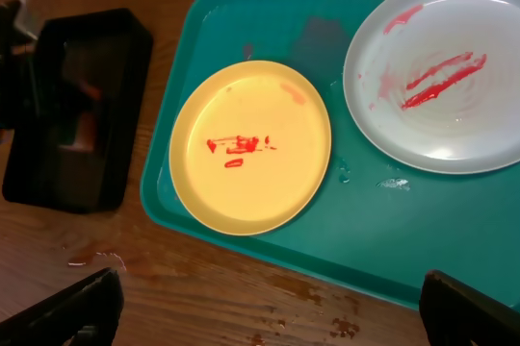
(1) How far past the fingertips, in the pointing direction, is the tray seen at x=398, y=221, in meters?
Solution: 0.167
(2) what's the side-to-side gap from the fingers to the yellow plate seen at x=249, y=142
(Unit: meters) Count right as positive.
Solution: -0.024
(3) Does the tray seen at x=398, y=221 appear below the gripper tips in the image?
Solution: no
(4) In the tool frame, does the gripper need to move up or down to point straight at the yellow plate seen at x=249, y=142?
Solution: down
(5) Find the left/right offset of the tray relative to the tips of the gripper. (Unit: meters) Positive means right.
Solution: 0.115
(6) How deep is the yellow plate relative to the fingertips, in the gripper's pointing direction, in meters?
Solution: 0.256
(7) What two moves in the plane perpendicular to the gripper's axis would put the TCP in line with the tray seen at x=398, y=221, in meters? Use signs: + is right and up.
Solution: 0.115, -0.087
